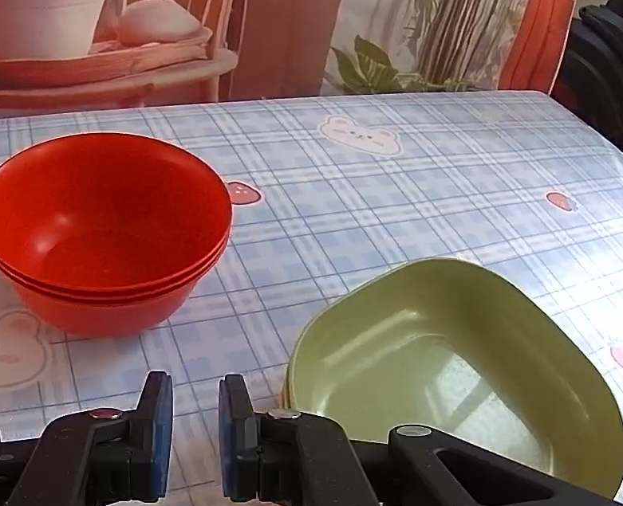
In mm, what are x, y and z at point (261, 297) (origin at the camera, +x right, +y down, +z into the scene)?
(-27, 24, 316)

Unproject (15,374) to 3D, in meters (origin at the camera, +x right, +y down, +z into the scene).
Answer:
(-0.131, 0.056, 0.241)

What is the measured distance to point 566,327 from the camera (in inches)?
13.95

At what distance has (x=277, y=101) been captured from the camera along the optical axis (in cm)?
49.7

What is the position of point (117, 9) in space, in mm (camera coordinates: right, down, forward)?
(-179, -236, 519)

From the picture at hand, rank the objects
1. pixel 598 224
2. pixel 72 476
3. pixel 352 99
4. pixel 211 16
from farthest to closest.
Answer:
pixel 211 16, pixel 352 99, pixel 598 224, pixel 72 476

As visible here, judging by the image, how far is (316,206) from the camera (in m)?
0.387

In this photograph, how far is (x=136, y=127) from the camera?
0.419m

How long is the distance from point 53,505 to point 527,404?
0.259m

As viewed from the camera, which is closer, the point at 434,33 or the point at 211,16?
the point at 211,16

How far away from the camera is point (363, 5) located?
649 mm

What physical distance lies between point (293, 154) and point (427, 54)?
40.2 centimetres

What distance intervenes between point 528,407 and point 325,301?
12.3 cm

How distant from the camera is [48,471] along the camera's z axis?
0.075 meters

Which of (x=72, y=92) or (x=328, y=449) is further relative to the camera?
(x=72, y=92)

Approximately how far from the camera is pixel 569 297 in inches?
14.84

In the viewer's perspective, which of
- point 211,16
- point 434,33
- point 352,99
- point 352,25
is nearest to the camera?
point 352,99

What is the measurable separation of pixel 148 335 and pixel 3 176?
0.106 meters

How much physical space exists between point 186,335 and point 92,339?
1.79 inches

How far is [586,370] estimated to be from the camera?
0.264 m

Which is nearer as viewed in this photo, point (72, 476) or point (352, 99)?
point (72, 476)

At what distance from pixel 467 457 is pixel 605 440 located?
0.658ft

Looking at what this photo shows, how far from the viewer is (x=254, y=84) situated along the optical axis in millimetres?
664
